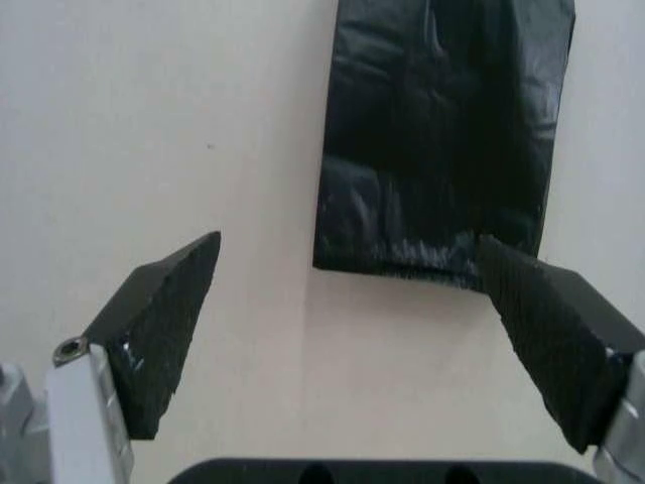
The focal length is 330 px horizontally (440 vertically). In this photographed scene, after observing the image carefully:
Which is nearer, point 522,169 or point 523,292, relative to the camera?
point 523,292

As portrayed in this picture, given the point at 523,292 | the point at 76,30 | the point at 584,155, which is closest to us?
the point at 523,292

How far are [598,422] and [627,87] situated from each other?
57.9 cm

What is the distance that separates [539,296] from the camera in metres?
0.088

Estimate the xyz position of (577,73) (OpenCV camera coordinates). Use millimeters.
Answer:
(361, -180, 455)

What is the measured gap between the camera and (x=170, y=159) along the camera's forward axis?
1.324ft

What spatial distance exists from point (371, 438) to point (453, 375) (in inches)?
5.76

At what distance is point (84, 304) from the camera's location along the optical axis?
416mm

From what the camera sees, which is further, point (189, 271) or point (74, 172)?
point (74, 172)

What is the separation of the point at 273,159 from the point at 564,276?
36.6 cm

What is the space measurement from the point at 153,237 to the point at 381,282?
0.309 meters

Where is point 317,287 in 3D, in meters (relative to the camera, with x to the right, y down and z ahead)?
(-0.004, 0.046, 0.455)

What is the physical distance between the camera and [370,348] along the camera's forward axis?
0.480 m

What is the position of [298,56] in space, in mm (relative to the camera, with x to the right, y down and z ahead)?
(-27, -175, 405)

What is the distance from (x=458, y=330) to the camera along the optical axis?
19.46 inches

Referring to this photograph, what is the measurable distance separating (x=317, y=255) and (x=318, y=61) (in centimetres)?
18.4

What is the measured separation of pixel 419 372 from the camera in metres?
0.497

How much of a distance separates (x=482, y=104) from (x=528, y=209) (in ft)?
0.414

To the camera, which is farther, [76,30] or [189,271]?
[76,30]

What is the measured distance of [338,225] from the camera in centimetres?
39.1

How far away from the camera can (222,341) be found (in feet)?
1.472

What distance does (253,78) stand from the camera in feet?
1.319

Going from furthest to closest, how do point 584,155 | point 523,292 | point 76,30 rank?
point 584,155
point 76,30
point 523,292
